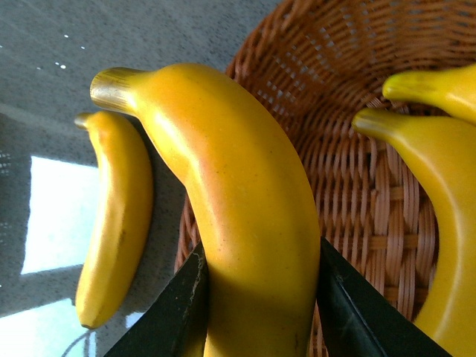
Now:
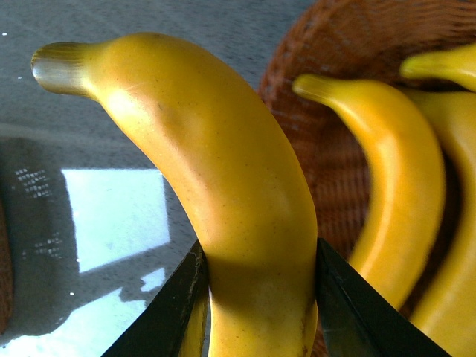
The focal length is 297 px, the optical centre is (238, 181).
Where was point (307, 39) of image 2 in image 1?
[283, 30]
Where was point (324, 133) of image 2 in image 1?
[295, 146]
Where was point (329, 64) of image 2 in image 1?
[308, 66]
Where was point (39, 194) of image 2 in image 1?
out of view
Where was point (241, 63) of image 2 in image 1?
[222, 60]
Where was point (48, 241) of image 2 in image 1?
out of view
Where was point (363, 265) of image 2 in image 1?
hidden
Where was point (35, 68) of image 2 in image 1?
moved
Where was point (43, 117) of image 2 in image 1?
[13, 89]
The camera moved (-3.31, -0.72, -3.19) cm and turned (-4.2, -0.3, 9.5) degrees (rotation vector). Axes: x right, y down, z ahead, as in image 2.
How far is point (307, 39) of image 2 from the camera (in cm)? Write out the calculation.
Match in image 1: (283, 30)
Lens distortion: small
With the camera's turn undone = (283, 30) rotated by (4.2, 0.3, -9.5) degrees = (258, -4)
Shift in x = 258 - 307 = -49 px
Pixels from centre = 258 - 238 = 20 px
Depth = (focal length · move right - pixels from centre · move ahead) / shift = (297 · (-3.31) - 20 · (-3.19)) / (-49) = (-983.07 - (-63.8)) / (-49) = -919.27 / (-49) = 18.8 cm
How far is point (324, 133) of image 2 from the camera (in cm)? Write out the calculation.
Match in image 1: (295, 146)
Lens distortion: small
With the camera's turn undone = (295, 146) rotated by (4.2, 0.3, -9.5) degrees = (289, 115)
Shift in x = 289 - 324 = -35 px
Pixels from centre = 289 - 238 = 51 px
Depth = (focal length · move right - pixels from centre · move ahead) / shift = (297 · (-3.31) - 51 · (-3.19)) / (-35) = (-983.07 - (-162.69)) / (-35) = -820.38 / (-35) = 23.4 cm
